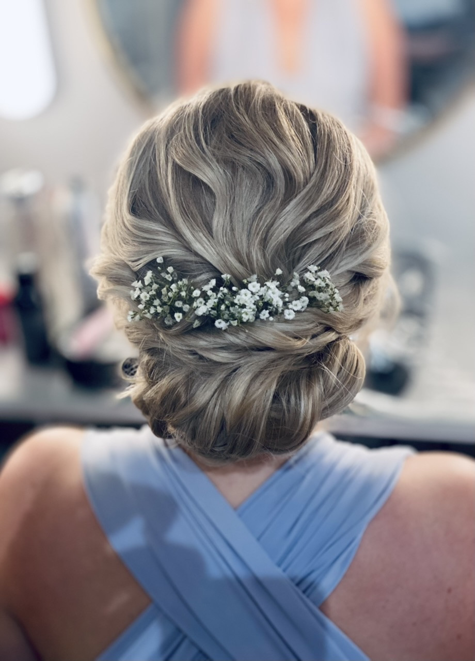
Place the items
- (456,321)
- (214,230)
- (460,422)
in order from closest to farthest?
(214,230) < (460,422) < (456,321)

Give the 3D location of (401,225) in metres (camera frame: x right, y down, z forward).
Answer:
(0.42, -0.27, 1.35)

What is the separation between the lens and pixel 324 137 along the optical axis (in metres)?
0.46

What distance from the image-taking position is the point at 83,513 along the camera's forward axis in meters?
0.62

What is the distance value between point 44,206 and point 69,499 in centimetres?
79

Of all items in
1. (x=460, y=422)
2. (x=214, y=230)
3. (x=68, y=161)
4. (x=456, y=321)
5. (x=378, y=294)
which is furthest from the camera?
(x=68, y=161)

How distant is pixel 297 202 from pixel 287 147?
0.05 meters

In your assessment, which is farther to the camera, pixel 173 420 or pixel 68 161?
pixel 68 161

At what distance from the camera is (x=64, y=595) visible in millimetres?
606

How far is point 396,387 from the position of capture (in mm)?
974

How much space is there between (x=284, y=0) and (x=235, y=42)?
14 centimetres

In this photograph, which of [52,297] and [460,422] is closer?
[460,422]

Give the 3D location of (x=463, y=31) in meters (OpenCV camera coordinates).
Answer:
(0.47, -0.62, 1.08)

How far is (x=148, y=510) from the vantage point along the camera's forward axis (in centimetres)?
60

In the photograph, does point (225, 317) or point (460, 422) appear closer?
point (225, 317)

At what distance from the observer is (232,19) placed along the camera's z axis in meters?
1.20

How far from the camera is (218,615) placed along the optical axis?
0.56m

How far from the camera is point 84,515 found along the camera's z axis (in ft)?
2.03

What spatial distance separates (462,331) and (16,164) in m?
1.25

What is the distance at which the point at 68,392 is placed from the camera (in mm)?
1054

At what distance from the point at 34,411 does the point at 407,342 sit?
76 centimetres

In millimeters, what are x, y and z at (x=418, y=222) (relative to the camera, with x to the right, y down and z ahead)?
(461, -275, 1334)

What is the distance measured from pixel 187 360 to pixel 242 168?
6.9 inches
